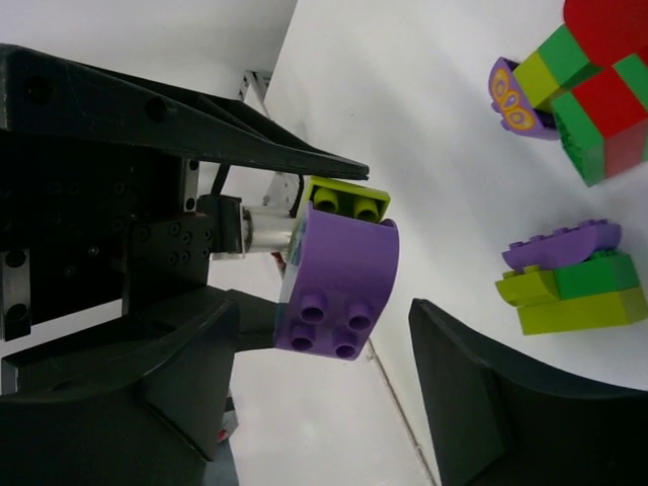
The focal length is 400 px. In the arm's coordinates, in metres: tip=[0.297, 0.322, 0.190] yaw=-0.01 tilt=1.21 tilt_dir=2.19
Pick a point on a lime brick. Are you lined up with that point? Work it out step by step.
Lime brick: at (622, 308)
Spot straight below the gripper: (551, 282)
Error right in the image ≈ 0.033 m
Error up in the image ≈ -0.012 m
Image right, in the arm's axes = (cos(yaw), sin(yaw)) = (cos(-0.01), sin(-0.01)) = (1.000, -0.010)
Image up, in the arm's axes = (-sin(yaw), cos(yaw)) = (0.010, 1.000)
Move = error right × image right + error up × image up = 0.033 × (1.000, -0.010) + (-0.012) × (0.010, 1.000) = (0.033, -0.012) m
New position = tip + move = (0.297, 0.322) + (0.033, -0.012) = (0.330, 0.310) m
Length of the move = √(0.033² + (-0.012)²) = 0.035 m
Lined up (within 0.02 m)? 0.035 ≥ 0.02, so no
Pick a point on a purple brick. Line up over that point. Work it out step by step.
Purple brick: at (342, 260)
Spot straight below the gripper: (551, 282)
Error right in the image ≈ 0.022 m, ignoring height (the point only appears left of the landing spot because of the viewpoint)
Error up in the image ≈ 0.018 m
Image right, in the arm's axes = (cos(yaw), sin(yaw)) = (cos(-0.01), sin(-0.01)) = (1.000, -0.010)
Image up, in the arm's axes = (-sin(yaw), cos(yaw)) = (0.010, 1.000)
Move = error right × image right + error up × image up = 0.022 × (1.000, -0.010) + 0.018 × (0.010, 1.000) = (0.022, 0.018) m
New position = tip + move = (0.297, 0.322) + (0.022, 0.018) = (0.319, 0.340) m
Length of the move = √(0.022² + 0.018²) = 0.028 m
Lined up before moving (within 0.02 m)? 0.028 ≥ 0.02, so no
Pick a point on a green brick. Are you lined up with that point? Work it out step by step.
Green brick: at (609, 272)
Spot straight below the gripper: (551, 282)
Error right in the image ≈ 0.027 m
Error up in the image ≈ 0.007 m
Image right, in the arm's axes = (cos(yaw), sin(yaw)) = (cos(-0.01), sin(-0.01)) = (1.000, -0.010)
Image up, in the arm's axes = (-sin(yaw), cos(yaw)) = (0.010, 1.000)
Move = error right × image right + error up × image up = 0.027 × (1.000, -0.010) + 0.007 × (0.010, 1.000) = (0.027, 0.007) m
New position = tip + move = (0.297, 0.322) + (0.027, 0.007) = (0.324, 0.329) m
Length of the move = √(0.027² + 0.007²) = 0.028 m
Lined up (within 0.02 m)? 0.028 ≥ 0.02, so no
